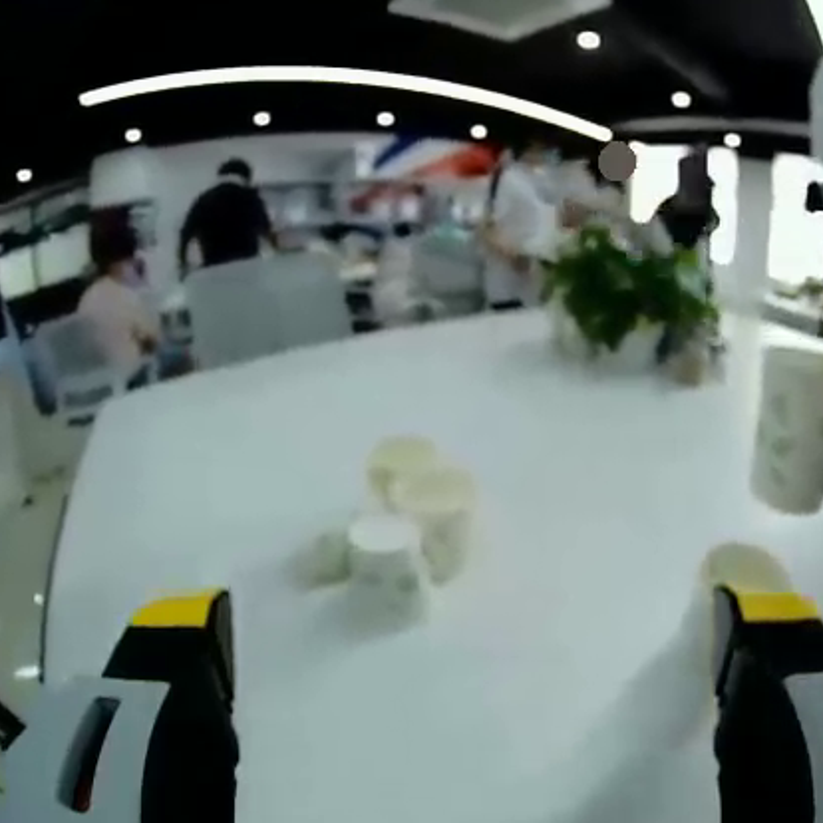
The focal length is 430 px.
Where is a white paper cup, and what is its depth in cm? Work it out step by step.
Pixel: (440, 495)
Edges: (421, 471), (466, 555)
Size in the image = √((466 − 421)² + (555 − 471)²) = 95 px
Real size ≈ 8.3 cm
Distance from the camera = focal length × real size ÷ size in the image = 430 × 8.3 ÷ 95 = 37.6 cm
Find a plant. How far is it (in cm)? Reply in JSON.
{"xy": [611, 291], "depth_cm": 77.0}
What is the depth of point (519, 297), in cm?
161.3
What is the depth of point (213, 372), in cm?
90.5
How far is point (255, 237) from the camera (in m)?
2.024
